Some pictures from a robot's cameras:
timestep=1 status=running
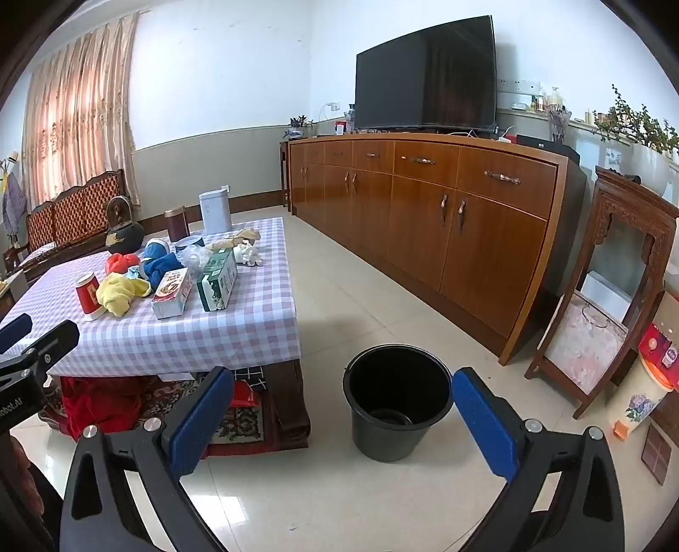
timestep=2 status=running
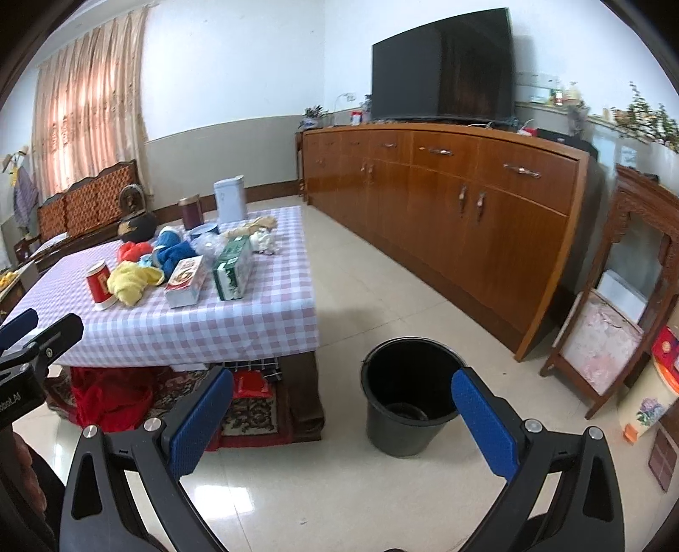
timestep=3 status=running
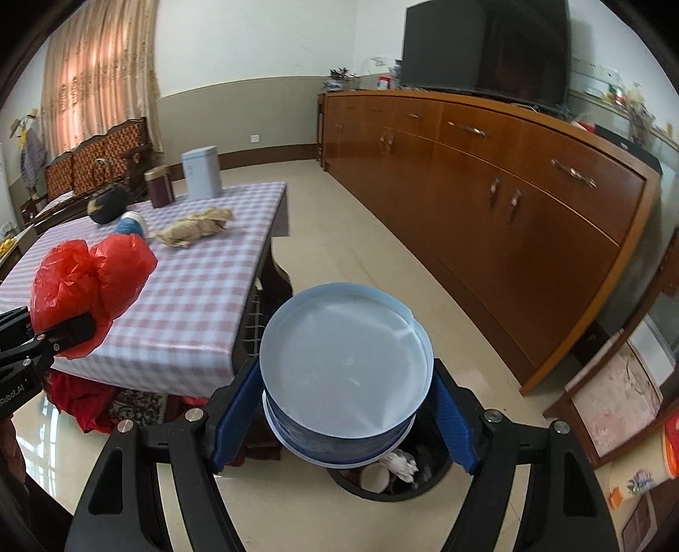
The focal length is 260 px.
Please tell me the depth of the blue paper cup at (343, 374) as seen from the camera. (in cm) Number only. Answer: 9.5
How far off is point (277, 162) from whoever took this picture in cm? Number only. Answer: 253.2
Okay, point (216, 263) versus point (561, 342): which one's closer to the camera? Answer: point (216, 263)
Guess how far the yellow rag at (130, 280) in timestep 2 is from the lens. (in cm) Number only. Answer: 35.5
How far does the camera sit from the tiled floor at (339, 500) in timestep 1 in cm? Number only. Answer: 48.1
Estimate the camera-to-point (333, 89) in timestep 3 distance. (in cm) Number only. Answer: 196.4
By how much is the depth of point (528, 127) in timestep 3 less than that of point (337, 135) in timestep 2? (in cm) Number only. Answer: 116.6
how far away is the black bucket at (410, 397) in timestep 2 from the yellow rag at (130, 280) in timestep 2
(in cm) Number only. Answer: 73.2
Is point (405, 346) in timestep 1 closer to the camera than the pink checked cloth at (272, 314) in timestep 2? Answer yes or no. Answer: No.
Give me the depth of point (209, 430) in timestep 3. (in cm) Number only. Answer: 6.4
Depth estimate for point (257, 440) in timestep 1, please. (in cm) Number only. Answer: 52.8
